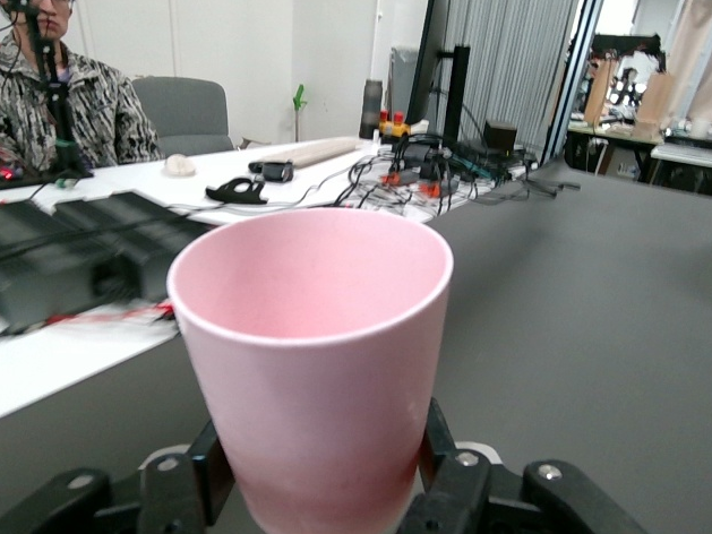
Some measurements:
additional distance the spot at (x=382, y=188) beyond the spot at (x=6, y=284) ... 0.62 m
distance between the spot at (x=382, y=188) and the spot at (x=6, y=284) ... 0.76 m
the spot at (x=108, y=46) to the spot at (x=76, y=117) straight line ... 0.74 m
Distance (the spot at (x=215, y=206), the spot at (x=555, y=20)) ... 1.31 m
